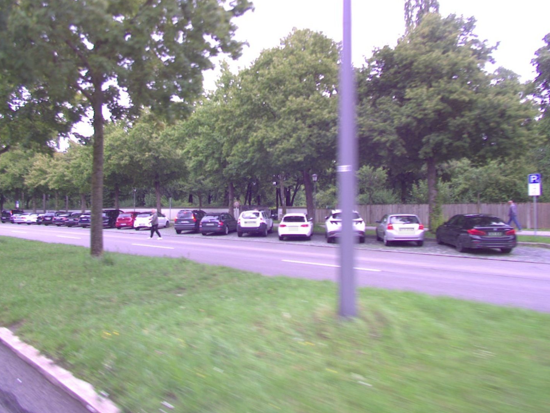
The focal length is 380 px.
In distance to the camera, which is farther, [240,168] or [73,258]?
[240,168]

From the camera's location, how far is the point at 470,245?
14818 millimetres

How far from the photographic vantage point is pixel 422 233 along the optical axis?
17.1m

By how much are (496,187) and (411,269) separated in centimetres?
2339

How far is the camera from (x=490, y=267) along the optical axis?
1086 cm

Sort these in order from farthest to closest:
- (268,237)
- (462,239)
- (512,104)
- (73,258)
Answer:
(268,237) > (512,104) > (462,239) > (73,258)

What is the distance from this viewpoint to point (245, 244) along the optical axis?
60.4ft

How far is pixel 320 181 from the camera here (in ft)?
138

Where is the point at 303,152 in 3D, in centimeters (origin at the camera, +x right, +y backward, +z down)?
(151, -2078, -285)

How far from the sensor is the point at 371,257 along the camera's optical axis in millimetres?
12970

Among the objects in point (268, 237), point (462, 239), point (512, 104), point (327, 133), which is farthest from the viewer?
point (268, 237)

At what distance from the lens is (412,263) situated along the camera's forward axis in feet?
37.8

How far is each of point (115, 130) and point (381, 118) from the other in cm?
2682

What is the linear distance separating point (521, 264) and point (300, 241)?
10.7 m

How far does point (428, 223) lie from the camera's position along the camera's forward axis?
21.2 metres

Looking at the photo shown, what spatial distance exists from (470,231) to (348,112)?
1260cm

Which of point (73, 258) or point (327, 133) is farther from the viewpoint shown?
point (327, 133)

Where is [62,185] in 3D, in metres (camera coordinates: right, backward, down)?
(-25.91, -46.29, -2.45)

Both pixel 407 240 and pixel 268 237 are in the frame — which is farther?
pixel 268 237

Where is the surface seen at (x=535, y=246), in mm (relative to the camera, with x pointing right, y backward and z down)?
(11207, -16756, 1653)

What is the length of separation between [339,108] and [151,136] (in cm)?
3192

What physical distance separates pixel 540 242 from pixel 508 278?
10280mm

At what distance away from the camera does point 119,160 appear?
34.0m
